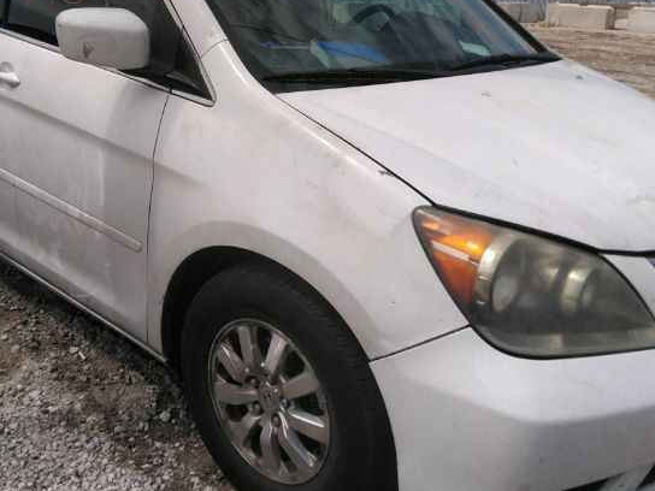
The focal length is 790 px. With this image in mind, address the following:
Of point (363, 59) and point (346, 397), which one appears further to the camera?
point (363, 59)

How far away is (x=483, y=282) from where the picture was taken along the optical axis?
5.70ft

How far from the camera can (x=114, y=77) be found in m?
2.44

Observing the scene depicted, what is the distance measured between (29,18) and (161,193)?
1082 millimetres

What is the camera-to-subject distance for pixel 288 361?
2060 millimetres

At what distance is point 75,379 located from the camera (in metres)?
2.95

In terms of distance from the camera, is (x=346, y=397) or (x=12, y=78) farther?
(x=12, y=78)

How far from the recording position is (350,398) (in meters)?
1.87

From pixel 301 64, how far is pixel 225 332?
798mm

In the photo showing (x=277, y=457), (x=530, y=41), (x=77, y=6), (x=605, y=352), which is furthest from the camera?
(x=530, y=41)

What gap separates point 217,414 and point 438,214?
965 mm

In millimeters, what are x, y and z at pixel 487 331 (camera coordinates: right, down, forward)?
(340, 182, 1718)

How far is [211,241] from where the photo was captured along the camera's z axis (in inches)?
83.4

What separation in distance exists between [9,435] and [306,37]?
1.61 metres

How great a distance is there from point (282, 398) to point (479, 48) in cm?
151

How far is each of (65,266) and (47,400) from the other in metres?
0.49

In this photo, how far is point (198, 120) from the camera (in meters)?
2.19

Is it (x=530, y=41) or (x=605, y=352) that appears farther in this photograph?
(x=530, y=41)

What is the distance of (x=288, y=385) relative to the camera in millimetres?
2054

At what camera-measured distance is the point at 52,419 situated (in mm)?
2706

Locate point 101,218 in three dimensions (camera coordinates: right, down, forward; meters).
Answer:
(-0.72, -0.09, 2.50)

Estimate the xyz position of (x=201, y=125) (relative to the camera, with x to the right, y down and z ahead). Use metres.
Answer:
(-0.35, -0.33, 2.18)

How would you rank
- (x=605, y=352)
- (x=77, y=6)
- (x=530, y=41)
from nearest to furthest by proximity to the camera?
1. (x=605, y=352)
2. (x=77, y=6)
3. (x=530, y=41)
